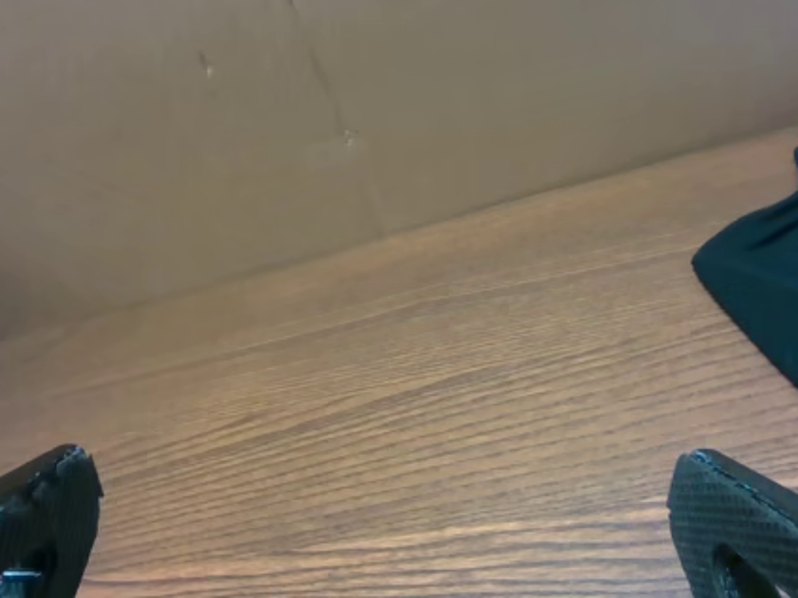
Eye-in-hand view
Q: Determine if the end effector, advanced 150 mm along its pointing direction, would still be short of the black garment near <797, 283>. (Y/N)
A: Y
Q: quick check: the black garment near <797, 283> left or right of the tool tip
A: right
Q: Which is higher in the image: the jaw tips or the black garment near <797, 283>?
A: the black garment near <797, 283>
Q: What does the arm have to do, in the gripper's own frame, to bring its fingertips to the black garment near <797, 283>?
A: right: 241 mm, down: 91 mm, forward: 246 mm
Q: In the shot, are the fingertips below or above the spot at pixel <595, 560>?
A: above
